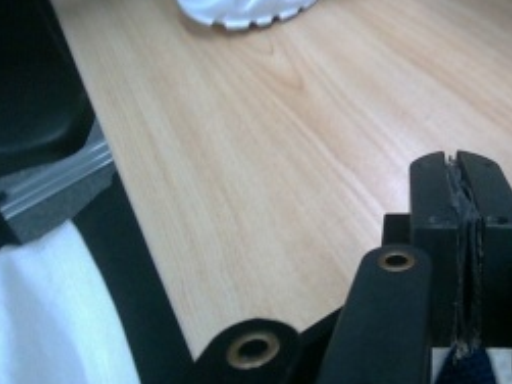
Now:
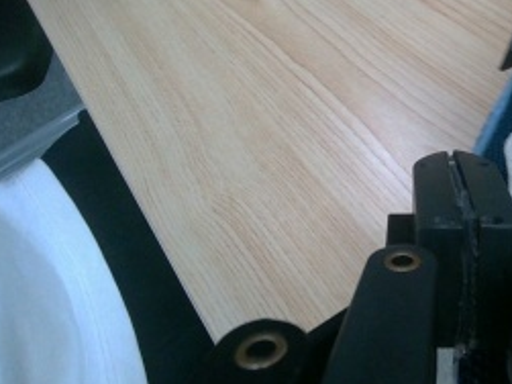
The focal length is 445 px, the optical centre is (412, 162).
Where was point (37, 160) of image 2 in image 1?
[68, 222]
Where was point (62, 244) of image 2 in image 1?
[84, 320]
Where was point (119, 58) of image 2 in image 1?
[162, 140]
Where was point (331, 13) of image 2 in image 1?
[376, 108]
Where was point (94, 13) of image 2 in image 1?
[142, 90]
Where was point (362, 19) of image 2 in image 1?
[407, 117]
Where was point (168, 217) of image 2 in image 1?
[202, 327]
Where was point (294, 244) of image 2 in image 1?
hidden
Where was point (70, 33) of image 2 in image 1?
[116, 110]
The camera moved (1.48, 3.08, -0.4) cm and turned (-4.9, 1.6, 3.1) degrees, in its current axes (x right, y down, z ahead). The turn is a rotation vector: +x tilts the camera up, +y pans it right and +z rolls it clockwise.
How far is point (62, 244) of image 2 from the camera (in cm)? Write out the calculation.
In image 1: (84, 320)
Lens distortion: small
With the camera's turn undone = (84, 320) rotated by (4.9, -1.6, -3.1) degrees = (82, 299)
Parallax in y = 299 - 244 = 55 px
Pixels from centre = 299 - 162 = 137 px
Depth = (focal length · move down - pixels from centre · move ahead) / parallax = (445 · 3.08 - 137 · (-0.4)) / 55 = (1370.6 - (-54.8)) / 55 = 1425.4 / 55 = 25.9 cm
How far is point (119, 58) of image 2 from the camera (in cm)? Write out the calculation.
In image 1: (162, 140)
Lens distortion: small
With the camera's turn undone = (162, 140) rotated by (4.9, -1.6, -3.1) degrees = (142, 115)
Parallax in y = 115 - 58 = 57 px
Pixels from centre = 115 - 162 = -47 px
Depth = (focal length · move down - pixels from centre · move ahead) / parallax = (445 · 3.08 - (-47) · (-0.4)) / 57 = (1370.6 - 18.8) / 57 = 1351.8 / 57 = 23.7 cm
